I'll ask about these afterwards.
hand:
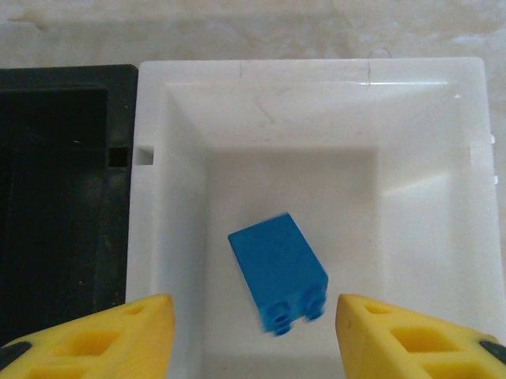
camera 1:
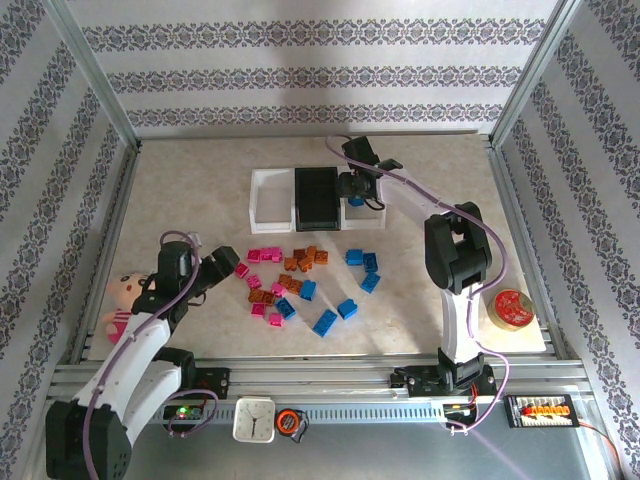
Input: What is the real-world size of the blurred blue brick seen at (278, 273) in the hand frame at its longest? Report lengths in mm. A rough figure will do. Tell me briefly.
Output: I'd put the blurred blue brick seen at (278, 273) in the hand frame at 46 millimeters.
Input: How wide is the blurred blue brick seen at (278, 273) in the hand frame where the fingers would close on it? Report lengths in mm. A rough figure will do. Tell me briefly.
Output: About 32 millimeters.
